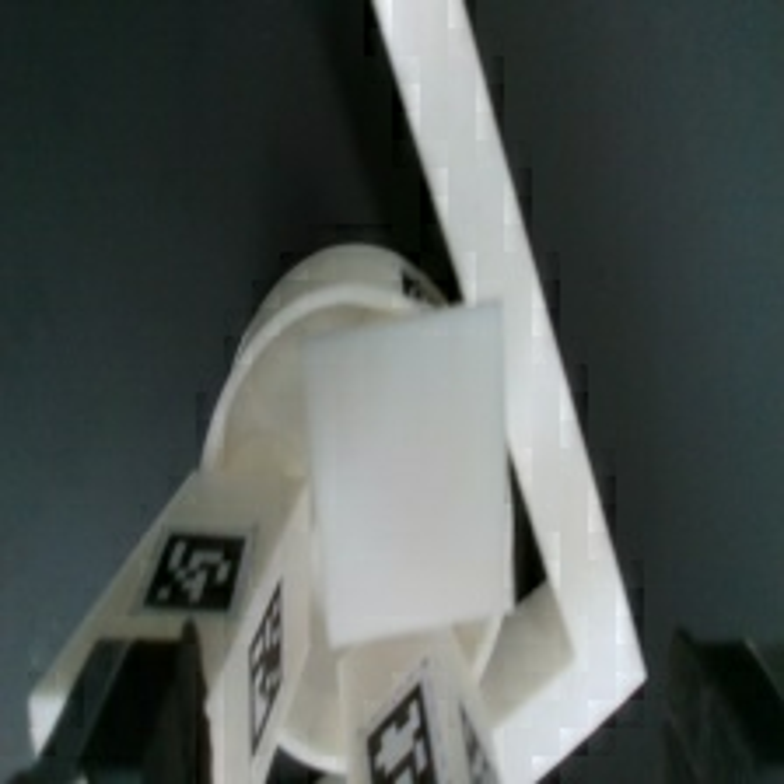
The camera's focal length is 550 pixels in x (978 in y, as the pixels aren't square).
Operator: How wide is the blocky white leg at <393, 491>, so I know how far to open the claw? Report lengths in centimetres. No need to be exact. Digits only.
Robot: 3
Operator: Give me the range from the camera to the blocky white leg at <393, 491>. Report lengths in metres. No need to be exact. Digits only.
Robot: 0.10
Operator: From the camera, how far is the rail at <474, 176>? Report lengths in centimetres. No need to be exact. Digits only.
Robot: 16
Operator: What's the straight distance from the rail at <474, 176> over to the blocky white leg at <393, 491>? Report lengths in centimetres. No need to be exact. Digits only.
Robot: 8
